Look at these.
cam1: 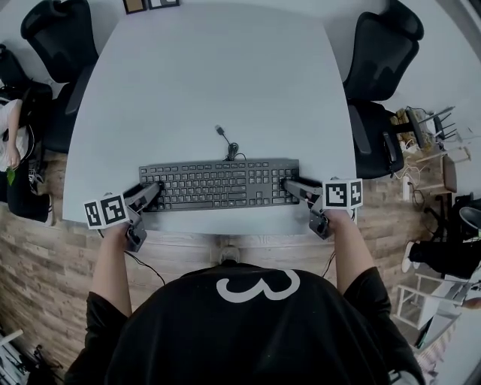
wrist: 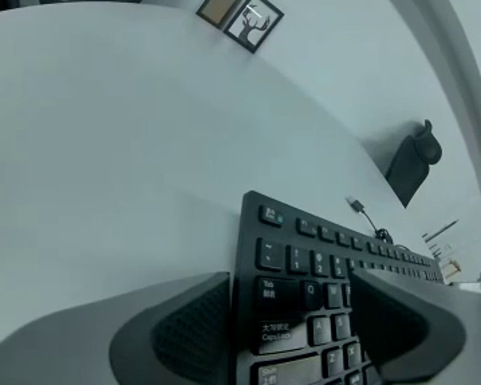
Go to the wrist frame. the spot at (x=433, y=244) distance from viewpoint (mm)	1480
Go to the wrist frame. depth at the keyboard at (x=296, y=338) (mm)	95
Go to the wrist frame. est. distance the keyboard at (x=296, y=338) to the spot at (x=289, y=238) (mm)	57
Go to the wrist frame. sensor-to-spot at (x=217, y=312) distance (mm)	91
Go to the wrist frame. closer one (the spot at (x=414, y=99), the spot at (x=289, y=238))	spot at (x=289, y=238)
